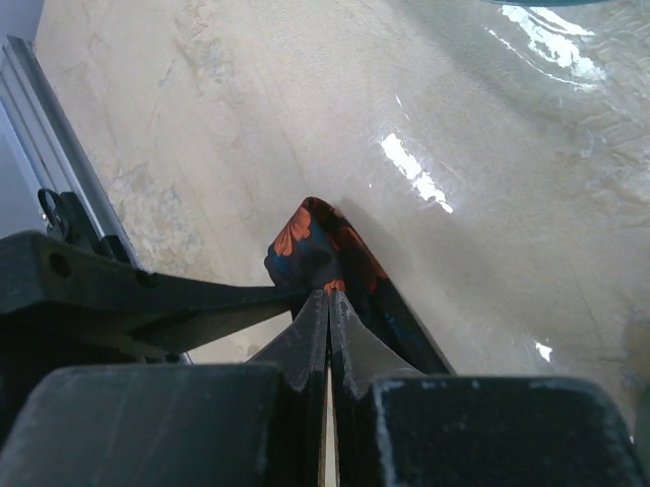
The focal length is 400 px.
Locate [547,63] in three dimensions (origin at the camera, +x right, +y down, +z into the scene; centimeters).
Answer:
(8.4, -7.3, 15.4)

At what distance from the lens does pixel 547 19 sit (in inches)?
5.98

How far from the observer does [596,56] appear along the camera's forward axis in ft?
0.475

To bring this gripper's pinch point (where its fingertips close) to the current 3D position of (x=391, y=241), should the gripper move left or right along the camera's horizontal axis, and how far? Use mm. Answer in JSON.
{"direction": "right", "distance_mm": 31}

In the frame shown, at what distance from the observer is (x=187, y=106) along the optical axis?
0.279 meters

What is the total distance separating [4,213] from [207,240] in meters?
0.372

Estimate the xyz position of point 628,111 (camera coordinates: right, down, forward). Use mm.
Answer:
(106, -50, 142)

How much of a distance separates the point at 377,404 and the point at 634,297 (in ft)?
0.522

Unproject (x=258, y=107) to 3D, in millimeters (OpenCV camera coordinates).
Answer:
(-45, -87, 242)

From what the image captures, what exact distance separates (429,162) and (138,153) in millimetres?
247

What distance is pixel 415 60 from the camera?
18.3 cm

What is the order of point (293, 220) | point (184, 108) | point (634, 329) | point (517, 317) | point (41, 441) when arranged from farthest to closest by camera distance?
1. point (184, 108)
2. point (293, 220)
3. point (517, 317)
4. point (634, 329)
5. point (41, 441)

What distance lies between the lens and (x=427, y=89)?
0.598ft

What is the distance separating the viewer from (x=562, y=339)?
0.164 meters

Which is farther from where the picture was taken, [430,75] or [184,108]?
[184,108]

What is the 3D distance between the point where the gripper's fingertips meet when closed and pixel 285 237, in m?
0.062

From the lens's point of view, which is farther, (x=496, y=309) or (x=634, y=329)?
(x=496, y=309)

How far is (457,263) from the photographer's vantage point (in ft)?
0.607

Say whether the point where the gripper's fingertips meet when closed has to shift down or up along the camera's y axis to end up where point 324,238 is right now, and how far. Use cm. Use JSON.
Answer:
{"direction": "up", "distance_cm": 2.3}

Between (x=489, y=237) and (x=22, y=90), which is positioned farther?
(x=22, y=90)

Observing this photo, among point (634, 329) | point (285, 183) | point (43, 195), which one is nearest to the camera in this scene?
point (634, 329)

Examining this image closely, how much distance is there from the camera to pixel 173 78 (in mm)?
285

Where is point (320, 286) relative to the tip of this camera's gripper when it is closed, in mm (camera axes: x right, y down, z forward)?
(-5, 0, 40)

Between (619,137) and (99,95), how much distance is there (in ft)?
1.251

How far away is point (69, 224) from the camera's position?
1.221ft

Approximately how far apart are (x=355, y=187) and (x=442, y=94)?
61 millimetres

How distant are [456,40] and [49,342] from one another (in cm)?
18.8
